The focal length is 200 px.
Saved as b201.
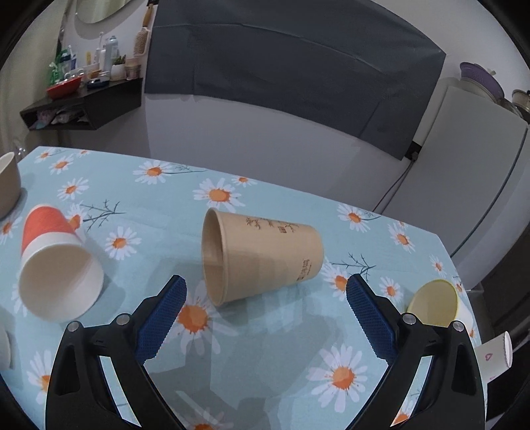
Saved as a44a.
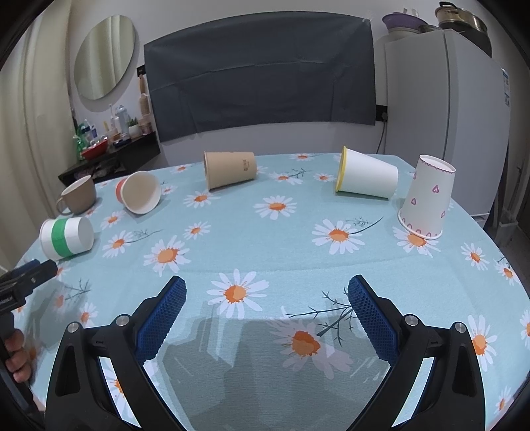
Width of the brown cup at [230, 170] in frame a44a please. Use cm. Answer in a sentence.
The span of the brown cup at [230, 170] in frame a44a from edge to edge is 5.8 cm.
